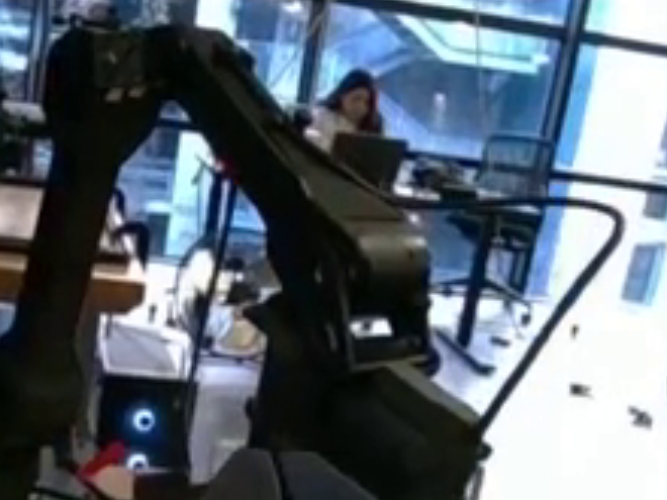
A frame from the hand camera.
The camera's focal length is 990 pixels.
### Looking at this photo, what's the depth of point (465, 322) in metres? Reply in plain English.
Estimated at 5.16m.

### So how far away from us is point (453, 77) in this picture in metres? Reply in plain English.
Around 5.06m.

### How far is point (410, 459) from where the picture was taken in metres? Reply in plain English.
Roughly 0.50m.

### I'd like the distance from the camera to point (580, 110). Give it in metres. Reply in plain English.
Estimated at 5.21m.

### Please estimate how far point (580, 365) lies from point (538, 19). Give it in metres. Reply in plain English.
Around 1.71m.

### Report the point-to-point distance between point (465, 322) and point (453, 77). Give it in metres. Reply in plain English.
It comes to 1.22m.

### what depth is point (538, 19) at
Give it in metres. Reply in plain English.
That's 5.11m.

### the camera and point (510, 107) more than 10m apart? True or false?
False

